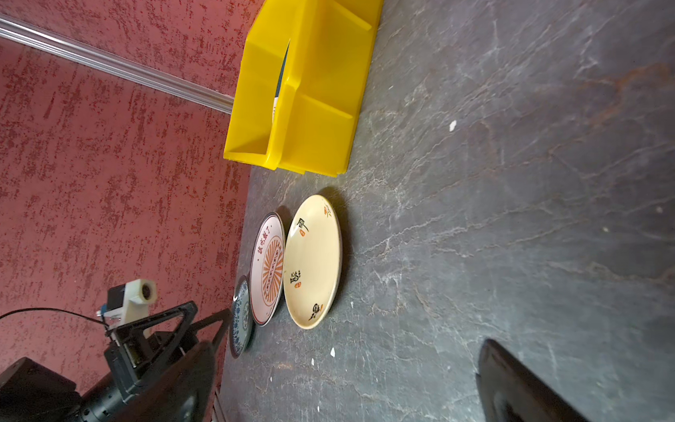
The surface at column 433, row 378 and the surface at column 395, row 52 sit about 10.9 in from each other.
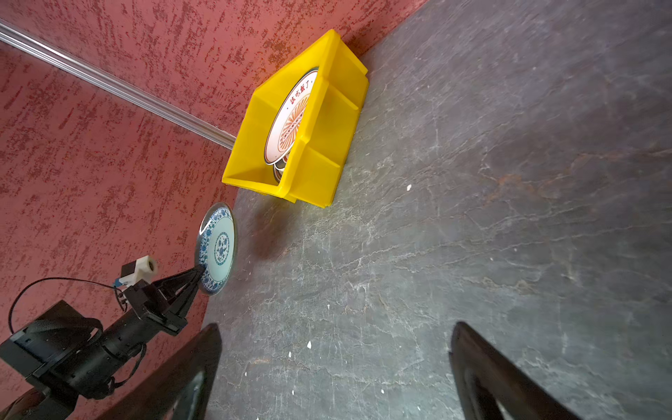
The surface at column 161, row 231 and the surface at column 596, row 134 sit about 34.6 in from each other.
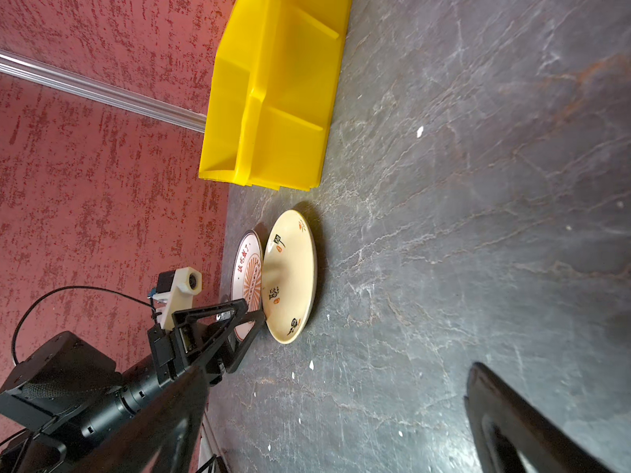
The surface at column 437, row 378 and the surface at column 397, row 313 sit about 1.8 in from each other.
